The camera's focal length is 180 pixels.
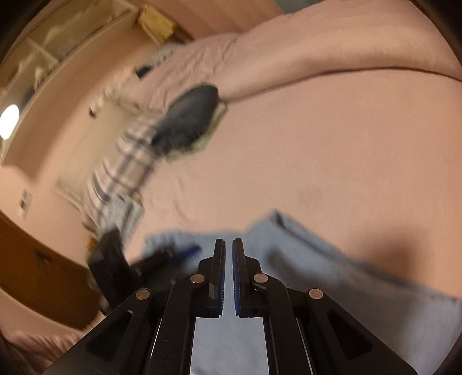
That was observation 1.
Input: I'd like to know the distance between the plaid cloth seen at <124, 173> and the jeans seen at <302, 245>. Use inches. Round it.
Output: 24 inches.
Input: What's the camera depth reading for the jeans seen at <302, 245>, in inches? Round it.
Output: 6 inches.
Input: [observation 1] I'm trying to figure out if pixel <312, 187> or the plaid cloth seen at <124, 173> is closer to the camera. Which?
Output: Pixel <312, 187>.
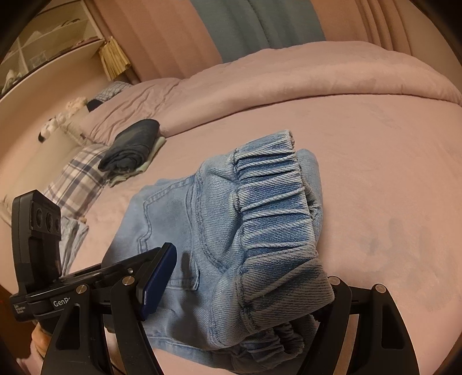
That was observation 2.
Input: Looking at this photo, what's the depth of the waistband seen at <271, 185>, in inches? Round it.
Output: 4 inches.
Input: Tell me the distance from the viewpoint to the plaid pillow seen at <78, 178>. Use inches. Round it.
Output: 19 inches.
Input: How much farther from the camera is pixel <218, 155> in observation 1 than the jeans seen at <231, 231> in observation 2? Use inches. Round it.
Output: 11 inches.
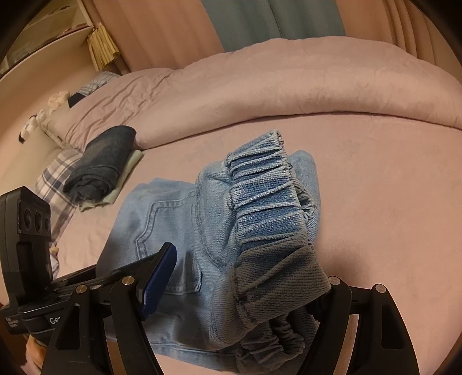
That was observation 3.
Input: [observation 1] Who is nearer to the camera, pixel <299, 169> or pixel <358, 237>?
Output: Pixel <358, 237>.
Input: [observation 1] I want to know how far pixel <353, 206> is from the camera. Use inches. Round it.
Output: 6 inches.
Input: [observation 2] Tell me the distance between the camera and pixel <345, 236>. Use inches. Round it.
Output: 6 inches.
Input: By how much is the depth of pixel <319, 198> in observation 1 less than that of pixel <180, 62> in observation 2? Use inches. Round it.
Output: 29 inches.
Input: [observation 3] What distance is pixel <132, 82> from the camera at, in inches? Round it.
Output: 25 inches.
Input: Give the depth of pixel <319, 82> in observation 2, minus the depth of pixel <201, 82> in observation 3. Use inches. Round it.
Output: -5 inches.
